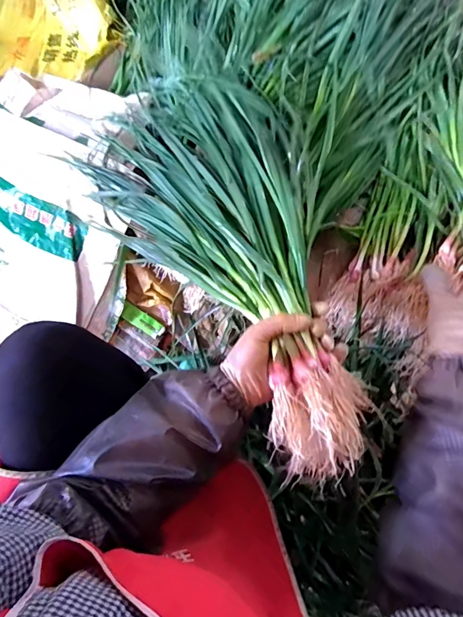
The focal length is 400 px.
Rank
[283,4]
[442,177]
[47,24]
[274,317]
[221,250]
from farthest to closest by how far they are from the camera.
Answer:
[47,24]
[283,4]
[442,177]
[221,250]
[274,317]

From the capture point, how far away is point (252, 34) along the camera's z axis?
65.2 centimetres

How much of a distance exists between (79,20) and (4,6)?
0.678ft

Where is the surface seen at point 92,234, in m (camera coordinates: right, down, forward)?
(-0.246, -0.130, 0.708)

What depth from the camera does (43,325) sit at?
418 mm

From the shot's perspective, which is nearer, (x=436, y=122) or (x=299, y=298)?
(x=299, y=298)

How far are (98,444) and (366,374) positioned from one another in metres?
0.430

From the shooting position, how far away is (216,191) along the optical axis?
50.8 centimetres

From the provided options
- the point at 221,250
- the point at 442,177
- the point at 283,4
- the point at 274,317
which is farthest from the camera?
the point at 283,4

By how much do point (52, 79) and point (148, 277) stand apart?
0.539 meters

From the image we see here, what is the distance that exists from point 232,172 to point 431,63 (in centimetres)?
37.4

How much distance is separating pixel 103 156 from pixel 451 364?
2.020ft

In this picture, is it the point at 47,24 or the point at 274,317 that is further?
the point at 47,24

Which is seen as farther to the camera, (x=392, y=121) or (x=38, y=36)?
(x=38, y=36)

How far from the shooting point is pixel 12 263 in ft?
2.567

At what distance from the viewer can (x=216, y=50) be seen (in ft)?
2.273

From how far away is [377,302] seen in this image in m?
0.582

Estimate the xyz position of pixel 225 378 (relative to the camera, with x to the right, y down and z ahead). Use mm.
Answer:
(-7, 72, 413)

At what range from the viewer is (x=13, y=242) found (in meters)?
0.765

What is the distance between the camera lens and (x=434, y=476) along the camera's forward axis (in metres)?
0.357

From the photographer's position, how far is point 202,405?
39.7 centimetres

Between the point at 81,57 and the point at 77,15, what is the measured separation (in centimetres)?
9.5

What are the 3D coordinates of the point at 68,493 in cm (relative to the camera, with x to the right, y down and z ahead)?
(-13.8, 15.7, 33.8)
